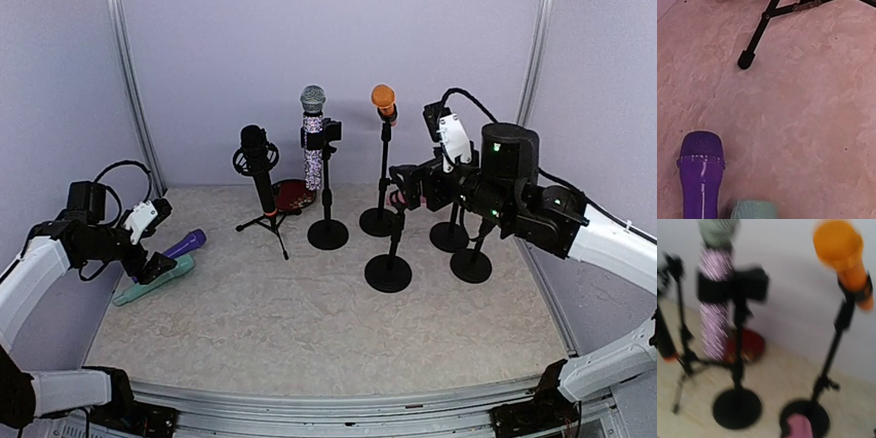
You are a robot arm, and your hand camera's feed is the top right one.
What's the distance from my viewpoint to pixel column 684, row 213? 29.0 cm
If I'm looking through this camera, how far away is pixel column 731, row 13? 44.4 cm
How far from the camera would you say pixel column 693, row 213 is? 28.6 cm
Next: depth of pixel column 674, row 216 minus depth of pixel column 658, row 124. -6.9 cm
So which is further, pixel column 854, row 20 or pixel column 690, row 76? pixel column 690, row 76
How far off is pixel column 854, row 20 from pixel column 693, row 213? 26.8 cm
